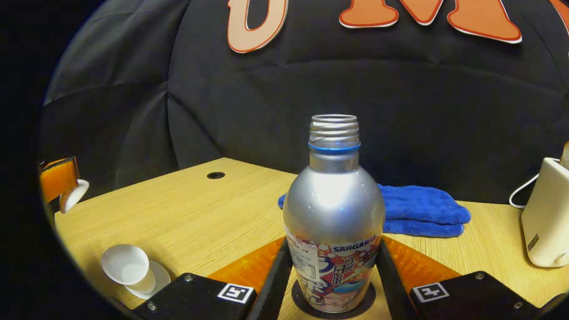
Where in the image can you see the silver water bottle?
[333,217]

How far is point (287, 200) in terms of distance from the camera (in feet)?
0.365

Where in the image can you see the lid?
(74,196)

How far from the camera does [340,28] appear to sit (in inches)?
11.61

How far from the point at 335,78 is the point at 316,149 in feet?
1.034

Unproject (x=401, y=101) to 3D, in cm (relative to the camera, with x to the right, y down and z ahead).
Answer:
(19.7, -11.7, 29.0)

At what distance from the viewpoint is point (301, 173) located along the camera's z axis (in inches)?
4.36

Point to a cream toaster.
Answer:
(562, 211)

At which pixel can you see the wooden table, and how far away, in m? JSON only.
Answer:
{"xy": [198, 217], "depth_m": 0.342}

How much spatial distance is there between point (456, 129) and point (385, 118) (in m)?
0.135

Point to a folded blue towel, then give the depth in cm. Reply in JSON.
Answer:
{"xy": [424, 211], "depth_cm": 24.5}

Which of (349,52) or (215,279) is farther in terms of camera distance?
(349,52)

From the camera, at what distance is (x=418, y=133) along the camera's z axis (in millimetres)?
294

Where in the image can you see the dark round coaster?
(305, 306)

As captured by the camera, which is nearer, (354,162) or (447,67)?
(354,162)

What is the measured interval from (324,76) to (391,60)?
138 millimetres

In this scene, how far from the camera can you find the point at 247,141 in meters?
0.573

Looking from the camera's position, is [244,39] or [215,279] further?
[244,39]

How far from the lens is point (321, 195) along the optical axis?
95 mm

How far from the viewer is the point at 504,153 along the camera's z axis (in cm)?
19.3

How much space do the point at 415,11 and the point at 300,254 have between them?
40.5cm

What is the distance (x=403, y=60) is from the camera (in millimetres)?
255

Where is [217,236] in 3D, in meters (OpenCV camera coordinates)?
(-0.113, 0.135, 0.288)
